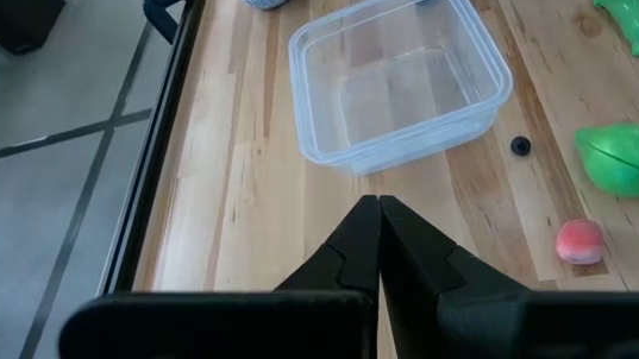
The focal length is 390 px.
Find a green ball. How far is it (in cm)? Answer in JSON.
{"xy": [625, 152], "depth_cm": 24.2}
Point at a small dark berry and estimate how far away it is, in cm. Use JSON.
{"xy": [521, 144], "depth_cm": 30.9}
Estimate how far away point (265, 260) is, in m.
0.335
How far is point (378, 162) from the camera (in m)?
0.325
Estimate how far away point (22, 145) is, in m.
2.375
